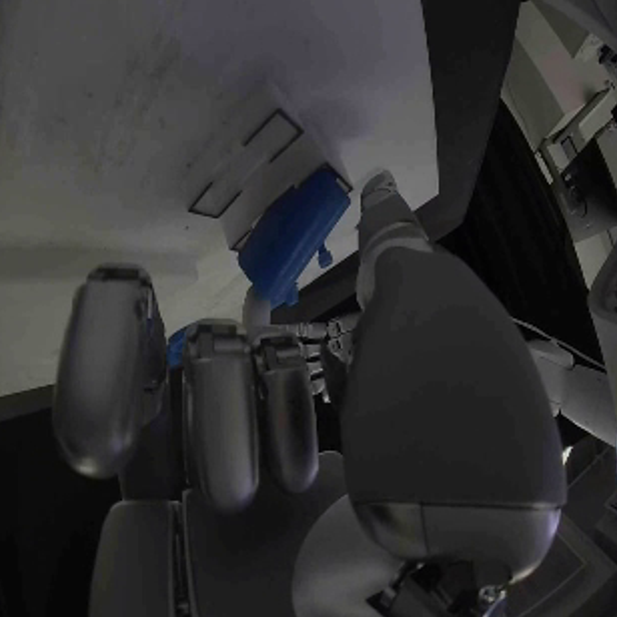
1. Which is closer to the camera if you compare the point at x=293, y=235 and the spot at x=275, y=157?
the spot at x=275, y=157
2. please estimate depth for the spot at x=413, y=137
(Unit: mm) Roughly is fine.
169 millimeters
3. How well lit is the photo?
Dim and dark
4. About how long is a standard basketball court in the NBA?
An NBA basketball court is 94 feet long, or about 28.7 metres.
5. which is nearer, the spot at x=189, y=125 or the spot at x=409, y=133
the spot at x=189, y=125
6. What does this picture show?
A robotic hand with metallic grey fingers is seen close up near a blue object at a pale tabletop.
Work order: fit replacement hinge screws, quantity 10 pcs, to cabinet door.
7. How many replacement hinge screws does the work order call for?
10 pcs
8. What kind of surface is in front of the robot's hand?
A pale, flat tabletop
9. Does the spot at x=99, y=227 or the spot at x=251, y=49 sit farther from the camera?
the spot at x=99, y=227
